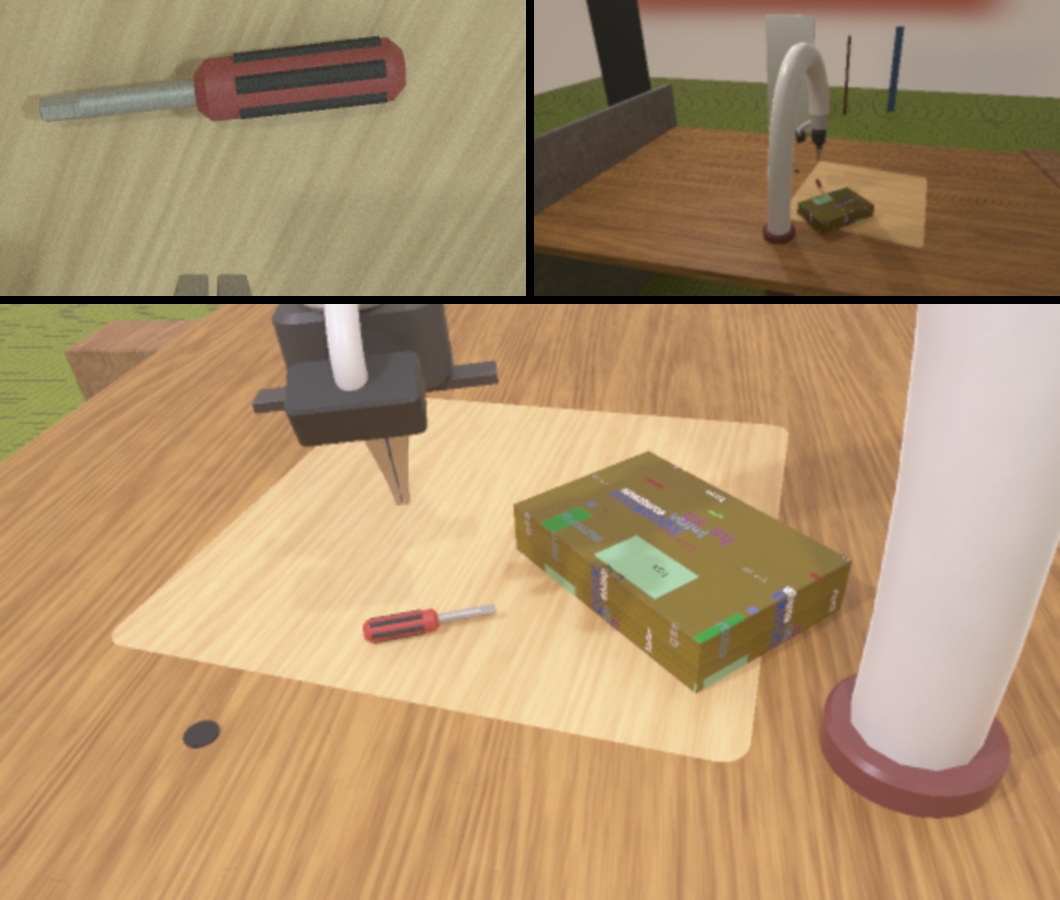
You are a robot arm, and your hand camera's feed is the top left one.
Operator: Tell me the distance from the camera to the screwdriver at pixel (x=256, y=83).
a. 32.9 centimetres b. 17.3 centimetres
Robot: b
Operator: depth of pixel (x=73, y=281)
a. 34.4 centimetres b. 88.9 centimetres c. 55.3 centimetres d. 21.4 centimetres
Robot: d
Operator: Which has the larger depth value, pixel (x=350, y=212) or pixel (x=370, y=44)?
a. pixel (x=350, y=212) b. pixel (x=370, y=44)
Robot: a
Operator: Of the two, pixel (x=226, y=236) and pixel (x=337, y=62), which one is farther back?
a. pixel (x=226, y=236) b. pixel (x=337, y=62)
Robot: a
Operator: What's the camera's distance to pixel (x=44, y=101)?
a. 34.8 centimetres b. 129.0 centimetres c. 67.0 centimetres d. 18.1 centimetres
Robot: d
Operator: depth from camera for pixel (x=133, y=237)
a. 10.0 centimetres b. 20.9 centimetres c. 4.8 centimetres d. 43.3 centimetres
Robot: b
